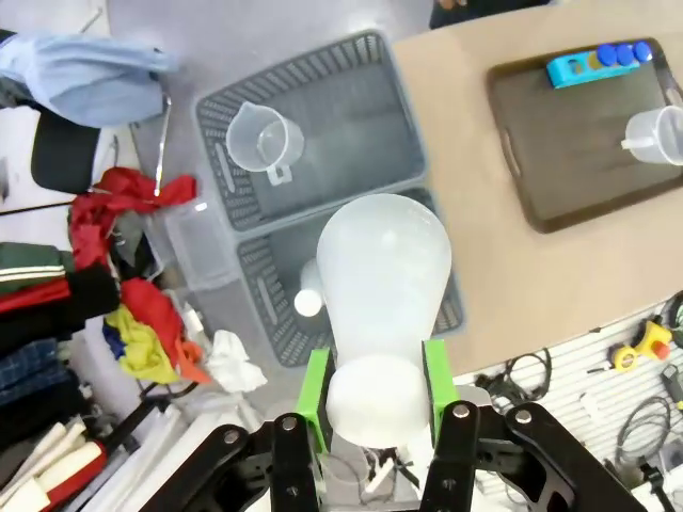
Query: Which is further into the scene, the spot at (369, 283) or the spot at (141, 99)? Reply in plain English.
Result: Given the spot at (369, 283) and the spot at (141, 99), the farther one from the lens is the spot at (141, 99).
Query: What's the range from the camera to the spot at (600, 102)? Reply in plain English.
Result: The distance from the camera to the spot at (600, 102) is 21 inches.
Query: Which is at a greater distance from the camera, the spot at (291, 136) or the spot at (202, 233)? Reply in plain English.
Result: Of the spot at (291, 136) and the spot at (202, 233), the one with the larger depth is the spot at (202, 233).
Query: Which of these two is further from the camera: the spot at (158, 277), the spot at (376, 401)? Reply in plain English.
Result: Given the spot at (158, 277) and the spot at (376, 401), the farther one from the lens is the spot at (158, 277).
